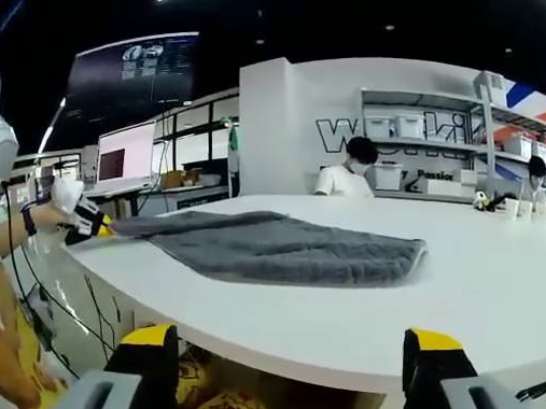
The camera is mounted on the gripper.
Taking depth into account, the point at (442, 352) and the point at (441, 296) are 19.4 cm apart.
The point at (428, 265) lies at a distance from the point at (276, 188) of about 319.1 cm.
Depth-wise, of the point at (423, 97) and the point at (235, 307), the nearer is the point at (235, 307).
